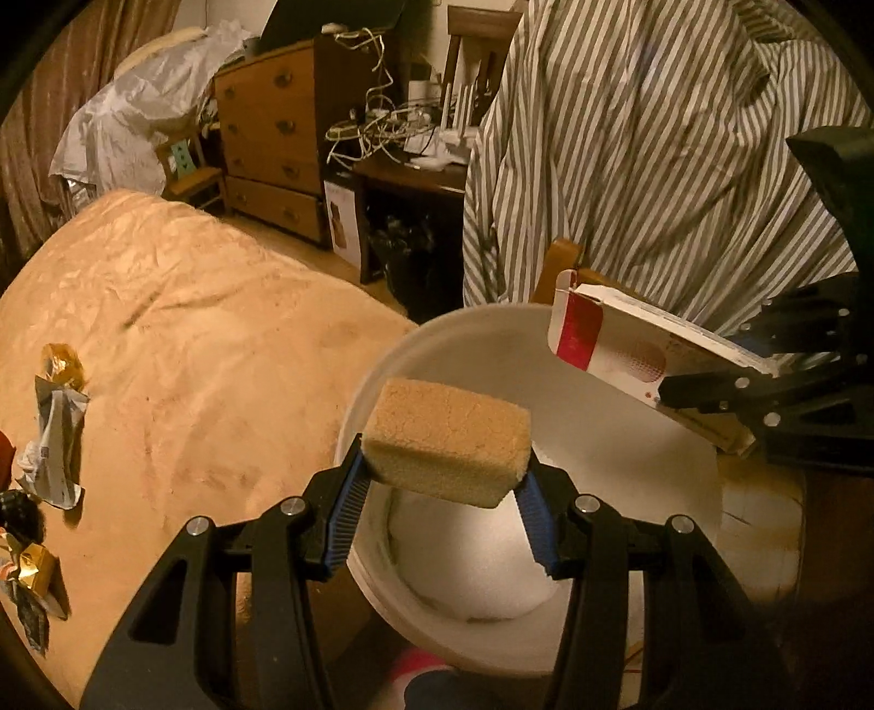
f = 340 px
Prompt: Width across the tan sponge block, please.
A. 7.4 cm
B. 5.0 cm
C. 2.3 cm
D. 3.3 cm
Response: B. 5.0 cm

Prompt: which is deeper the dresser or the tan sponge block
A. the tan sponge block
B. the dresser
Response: B. the dresser

